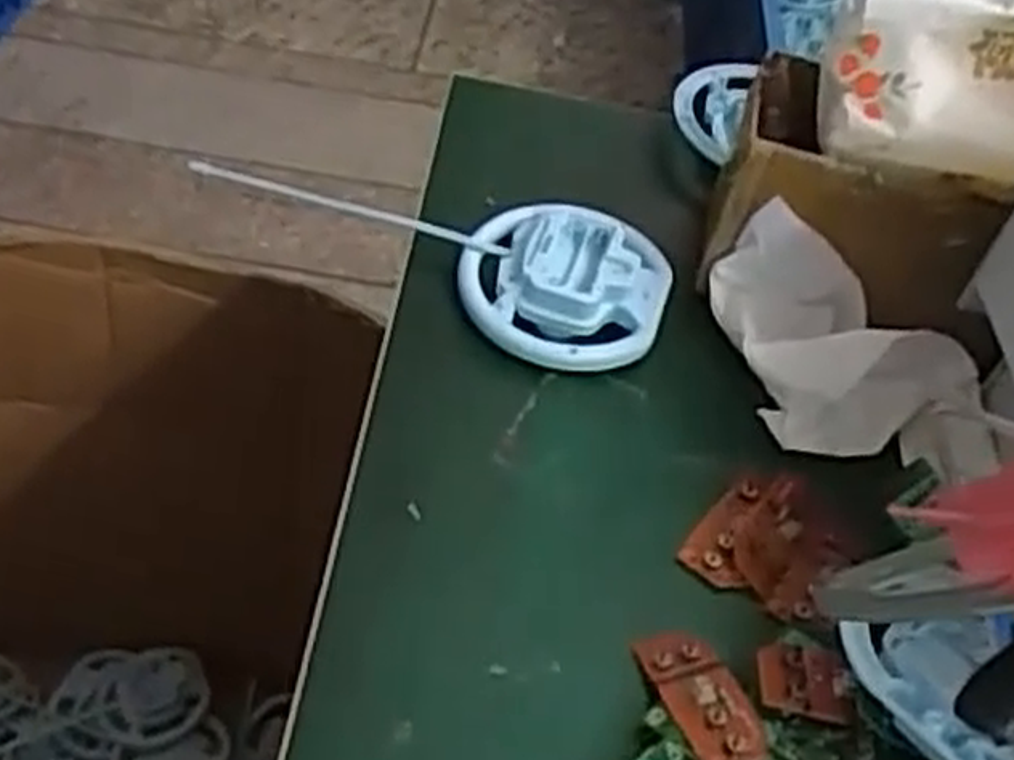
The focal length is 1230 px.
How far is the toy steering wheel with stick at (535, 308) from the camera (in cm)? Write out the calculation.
Edges: (190, 169), (627, 223)
Actual size ~ 22.2 cm
Size in the image = sqrt((627 - 190)**2 + (223 - 169)**2) = 440 px
Distance = focal length * actual size / size in the image = 1230 * 22.2 / 440 = 62.1 cm
